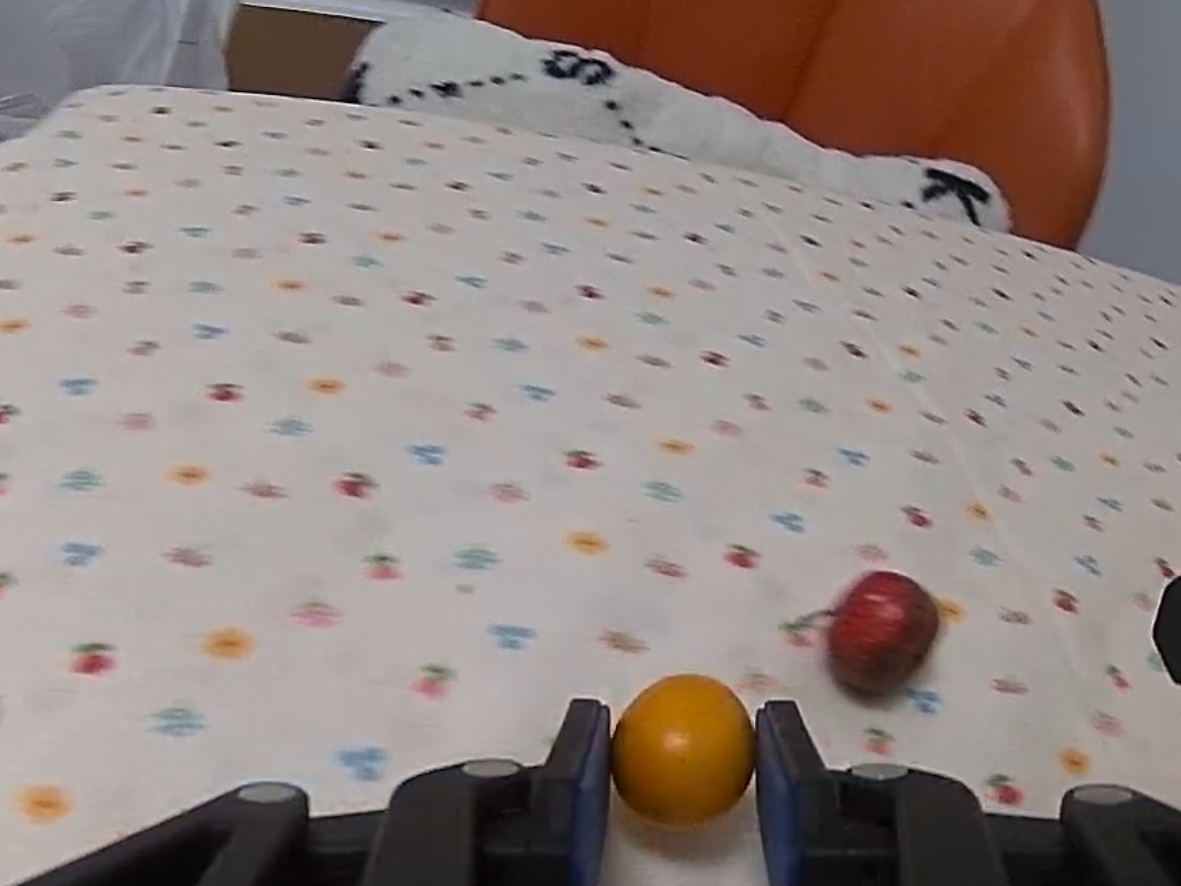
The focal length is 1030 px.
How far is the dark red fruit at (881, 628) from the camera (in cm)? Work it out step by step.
Physical size ~ 2.6 cm
Opposite edges: (842, 687), (913, 582)
Size in pixels = sqrt((913 - 842)**2 + (687 - 582)**2) = 127 px
Depth = focal length * physical size / size in pixels = 1030 * 2.6 / 127 = 21.1 cm
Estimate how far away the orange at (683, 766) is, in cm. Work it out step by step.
Physical size ~ 2.4 cm
Opposite edges: (683, 674), (683, 826)
Size in pixels = 826 - 674 = 152 px
Depth = focal length * physical size / size in pixels = 1030 * 2.4 / 152 = 16.3 cm
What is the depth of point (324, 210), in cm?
31.9
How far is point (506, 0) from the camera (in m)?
0.705
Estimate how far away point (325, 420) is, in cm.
23.5
